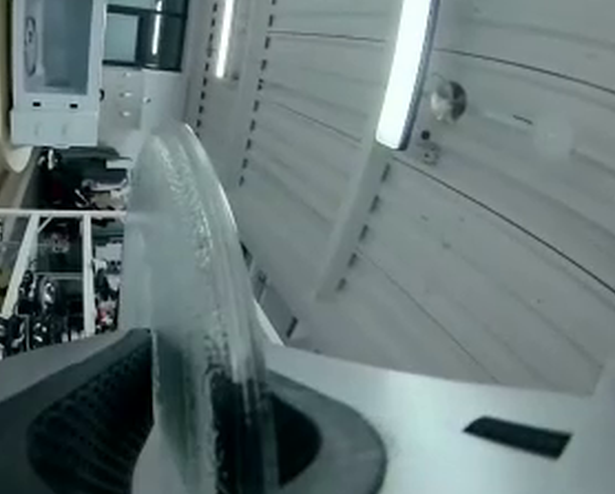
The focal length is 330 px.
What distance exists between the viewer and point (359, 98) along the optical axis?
8.100ft

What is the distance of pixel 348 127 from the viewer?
2.604 metres

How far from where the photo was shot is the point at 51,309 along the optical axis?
1.412 metres

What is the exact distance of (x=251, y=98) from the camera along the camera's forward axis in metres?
3.612

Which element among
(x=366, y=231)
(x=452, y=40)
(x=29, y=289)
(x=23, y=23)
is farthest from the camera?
(x=366, y=231)

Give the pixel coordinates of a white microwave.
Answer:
[45, 25]

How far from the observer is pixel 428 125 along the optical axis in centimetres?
208.7

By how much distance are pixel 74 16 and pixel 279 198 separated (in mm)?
2902

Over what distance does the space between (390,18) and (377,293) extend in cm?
188.3

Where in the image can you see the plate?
(197, 269)

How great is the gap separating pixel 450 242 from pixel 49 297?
7.446 ft

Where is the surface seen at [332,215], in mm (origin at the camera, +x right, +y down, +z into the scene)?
(209, -247, 2875)

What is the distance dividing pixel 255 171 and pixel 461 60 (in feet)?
7.974

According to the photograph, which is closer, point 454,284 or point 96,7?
point 96,7

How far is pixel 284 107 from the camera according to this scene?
3205mm

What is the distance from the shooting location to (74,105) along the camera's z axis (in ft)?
2.175

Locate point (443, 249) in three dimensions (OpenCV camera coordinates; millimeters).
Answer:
(810, 29, 2147)

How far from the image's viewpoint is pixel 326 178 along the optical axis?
9.459 feet

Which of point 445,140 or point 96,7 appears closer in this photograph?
point 96,7
